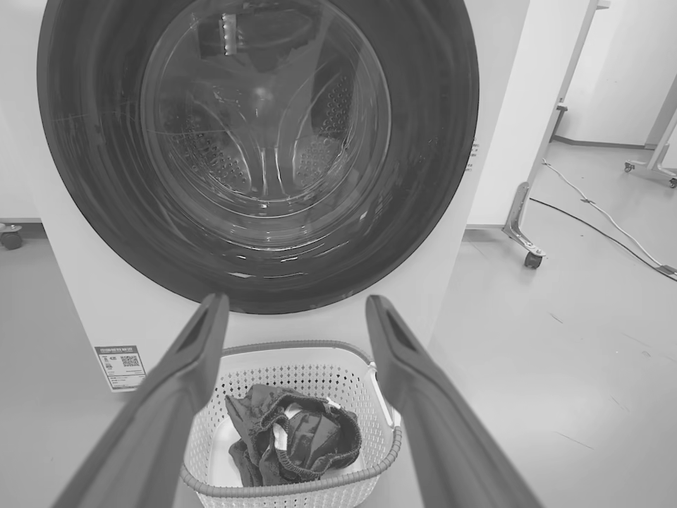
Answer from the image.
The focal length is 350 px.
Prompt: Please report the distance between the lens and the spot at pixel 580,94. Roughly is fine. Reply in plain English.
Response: The distance between the lens and the spot at pixel 580,94 is 2.76 m.

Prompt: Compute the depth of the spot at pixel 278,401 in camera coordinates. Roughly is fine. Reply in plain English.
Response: From the lens, the spot at pixel 278,401 is about 0.41 m away.

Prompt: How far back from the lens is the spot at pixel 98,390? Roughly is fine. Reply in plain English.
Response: Looking through the camera, the spot at pixel 98,390 is about 0.58 m away.

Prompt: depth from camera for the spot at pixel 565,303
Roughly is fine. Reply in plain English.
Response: The depth of the spot at pixel 565,303 is 0.98 m.

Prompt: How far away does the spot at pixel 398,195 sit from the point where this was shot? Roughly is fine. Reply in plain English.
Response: In camera coordinates, the spot at pixel 398,195 has a depth of 0.44 m.

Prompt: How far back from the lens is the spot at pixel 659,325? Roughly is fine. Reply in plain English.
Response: Measured from the camera, the spot at pixel 659,325 is 0.93 m away.

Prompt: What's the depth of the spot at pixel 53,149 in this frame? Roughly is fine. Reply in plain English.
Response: The z-distance from the camera to the spot at pixel 53,149 is 0.33 m.

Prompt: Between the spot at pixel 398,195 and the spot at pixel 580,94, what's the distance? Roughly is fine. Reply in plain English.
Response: The segment joining the spot at pixel 398,195 and the spot at pixel 580,94 has a length of 3.13 m.

